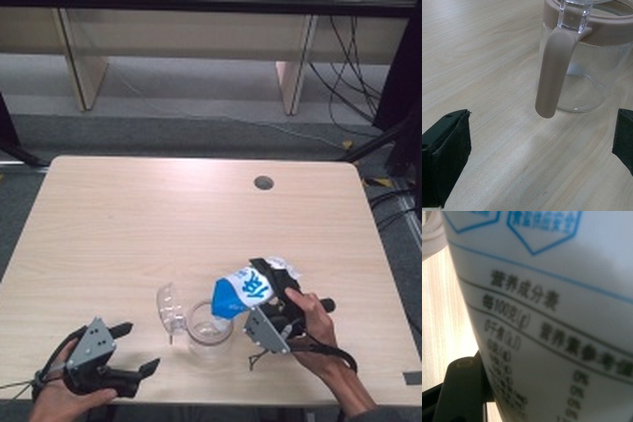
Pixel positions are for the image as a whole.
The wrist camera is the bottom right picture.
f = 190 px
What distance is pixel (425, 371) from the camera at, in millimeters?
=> Approximately 153 millimeters
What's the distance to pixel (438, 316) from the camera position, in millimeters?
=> Approximately 179 millimeters
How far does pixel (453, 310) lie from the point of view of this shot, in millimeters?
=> Approximately 197 millimeters
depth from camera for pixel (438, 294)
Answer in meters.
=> Approximately 0.187 meters
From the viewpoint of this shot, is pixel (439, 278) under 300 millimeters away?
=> Yes
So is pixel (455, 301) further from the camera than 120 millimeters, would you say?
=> Yes
